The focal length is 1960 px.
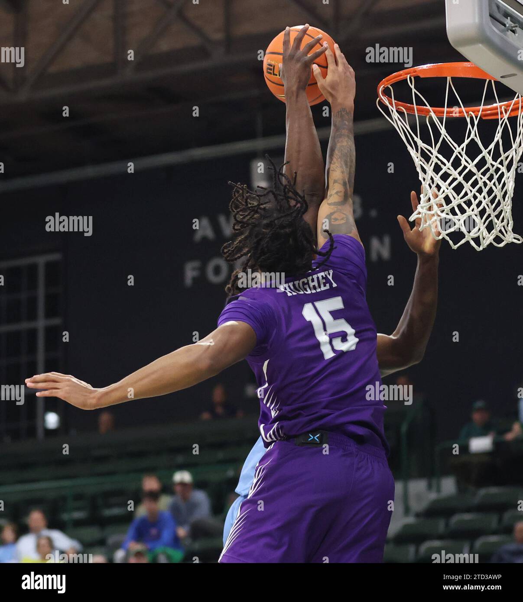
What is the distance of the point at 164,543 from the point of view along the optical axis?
18.7 m

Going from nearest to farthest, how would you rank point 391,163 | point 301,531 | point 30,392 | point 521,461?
point 301,531 < point 521,461 < point 391,163 < point 30,392

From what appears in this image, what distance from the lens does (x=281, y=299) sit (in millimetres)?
6453

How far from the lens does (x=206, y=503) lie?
20328 millimetres

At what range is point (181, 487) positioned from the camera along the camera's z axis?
20.2m

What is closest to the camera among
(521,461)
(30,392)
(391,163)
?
(521,461)

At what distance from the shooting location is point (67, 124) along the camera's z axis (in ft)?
90.7

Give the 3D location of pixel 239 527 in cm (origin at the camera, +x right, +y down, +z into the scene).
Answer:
(-7, 73, 635)

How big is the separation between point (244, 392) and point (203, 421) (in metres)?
2.91

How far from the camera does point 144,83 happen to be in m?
24.1

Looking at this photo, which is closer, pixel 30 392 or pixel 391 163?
pixel 391 163

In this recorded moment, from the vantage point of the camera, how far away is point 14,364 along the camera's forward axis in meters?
31.8

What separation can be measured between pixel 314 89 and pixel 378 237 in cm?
1880

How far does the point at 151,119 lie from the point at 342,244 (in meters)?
20.7

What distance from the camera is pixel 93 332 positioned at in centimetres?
3064

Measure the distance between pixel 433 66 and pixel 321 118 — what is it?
17147 millimetres

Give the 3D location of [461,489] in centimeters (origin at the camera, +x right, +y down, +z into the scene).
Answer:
(200, 188, 1961)

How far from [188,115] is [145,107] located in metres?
0.70

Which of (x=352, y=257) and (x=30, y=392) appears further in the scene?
(x=30, y=392)

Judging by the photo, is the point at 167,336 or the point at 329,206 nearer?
the point at 329,206

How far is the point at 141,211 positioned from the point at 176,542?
12.5 m

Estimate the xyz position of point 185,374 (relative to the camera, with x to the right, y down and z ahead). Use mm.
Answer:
(-229, 220, 5883)

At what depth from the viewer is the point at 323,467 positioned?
6.18 m
